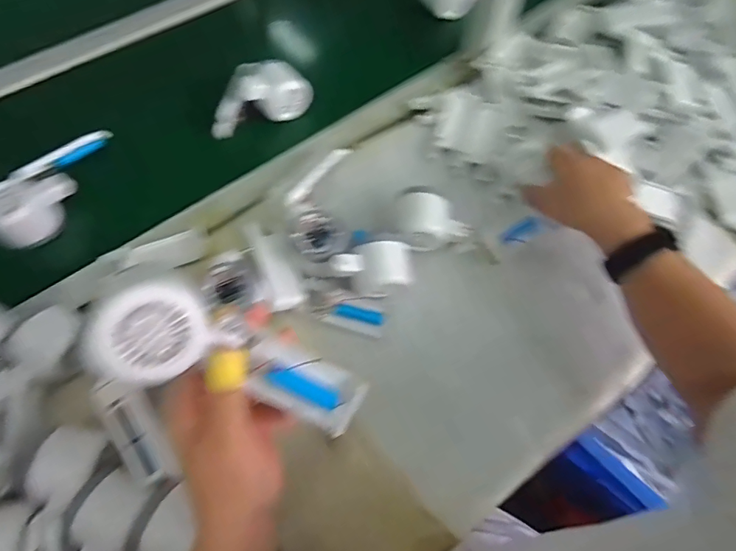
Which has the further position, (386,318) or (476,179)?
(476,179)

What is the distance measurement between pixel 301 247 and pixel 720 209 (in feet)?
1.626

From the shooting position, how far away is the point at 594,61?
1.960 feet

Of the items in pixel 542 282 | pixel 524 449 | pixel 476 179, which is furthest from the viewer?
pixel 476 179

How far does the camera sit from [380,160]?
55.2cm

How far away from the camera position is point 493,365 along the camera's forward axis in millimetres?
474

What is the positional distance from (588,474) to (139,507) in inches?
19.25

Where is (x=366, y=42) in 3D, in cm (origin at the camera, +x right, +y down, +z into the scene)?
(-0.3, -40.2, 79.0)

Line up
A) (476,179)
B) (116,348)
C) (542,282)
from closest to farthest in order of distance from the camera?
(116,348) → (542,282) → (476,179)

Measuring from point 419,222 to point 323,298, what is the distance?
5.19 inches

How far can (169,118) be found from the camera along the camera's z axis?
2.021ft

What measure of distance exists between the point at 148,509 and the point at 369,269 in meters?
0.278

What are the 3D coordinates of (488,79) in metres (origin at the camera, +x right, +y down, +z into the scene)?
(0.153, -0.250, 0.582)

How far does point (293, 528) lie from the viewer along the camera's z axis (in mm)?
421

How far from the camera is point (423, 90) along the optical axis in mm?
611

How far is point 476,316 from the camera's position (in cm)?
48.9

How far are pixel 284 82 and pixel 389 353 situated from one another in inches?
14.12

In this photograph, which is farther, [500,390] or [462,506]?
[500,390]

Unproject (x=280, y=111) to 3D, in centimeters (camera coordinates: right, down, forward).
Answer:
(-11.0, -20.6, 57.6)

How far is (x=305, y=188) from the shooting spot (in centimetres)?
51.8

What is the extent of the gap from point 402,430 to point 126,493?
23.6 centimetres

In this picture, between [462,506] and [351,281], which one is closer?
[462,506]

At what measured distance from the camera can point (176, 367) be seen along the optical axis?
0.262 meters
